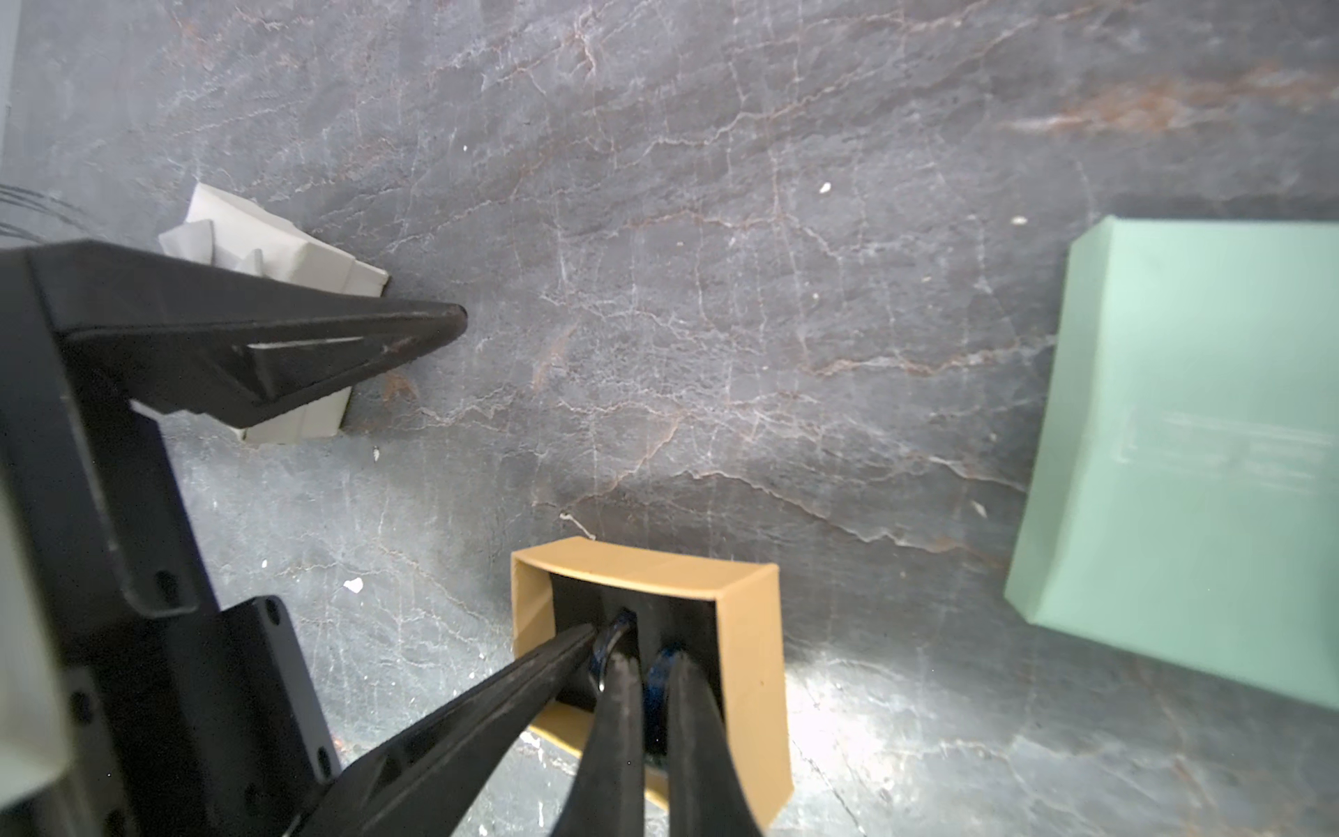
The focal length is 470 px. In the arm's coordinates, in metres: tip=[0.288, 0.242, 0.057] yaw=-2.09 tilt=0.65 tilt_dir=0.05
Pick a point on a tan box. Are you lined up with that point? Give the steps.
Tan box: pixel (741, 588)
Where the gripper would land if it went straight down: (721, 610)
Offset right in the image ~ 0.016 m
Offset up in the image ~ 0.018 m
Image right, in the arm's axes = (cos(yaw), sin(yaw)) = (cos(-2.09), sin(-2.09)) = (-0.496, -0.868)
Image up, in the arm's axes = (-sin(yaw), cos(yaw)) = (0.868, -0.496)
Move = offset right * image right + offset up * image up = 0.016 * (-0.496, -0.868) + 0.018 * (0.868, -0.496) = (0.008, -0.023) m
Goal = tip + move = (0.288, 0.242) + (0.008, -0.023) = (0.296, 0.219) m
Length of the move = sqrt(0.008**2 + (-0.023)**2) = 0.024 m
Lined up (within 0.02 m)? 0.024 >= 0.02, so no
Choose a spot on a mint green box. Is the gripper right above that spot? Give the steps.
Mint green box: pixel (1178, 547)
Where the gripper would land if it went straight down: (721, 610)
Offset right in the image ~ 0.095 m
Offset up in the image ~ 0.028 m
Image right, in the arm's axes = (cos(yaw), sin(yaw)) = (cos(-2.09), sin(-2.09)) = (-0.496, -0.868)
Image up, in the arm's axes = (-sin(yaw), cos(yaw)) = (0.868, -0.496)
Move = offset right * image right + offset up * image up = 0.095 * (-0.496, -0.868) + 0.028 * (0.868, -0.496) = (-0.023, -0.096) m
Goal = tip + move = (0.288, 0.242) + (-0.023, -0.096) = (0.265, 0.146) m
Length of the move = sqrt((-0.023)**2 + (-0.096)**2) = 0.099 m
Lined up (within 0.02 m)? 0.099 >= 0.02, so no
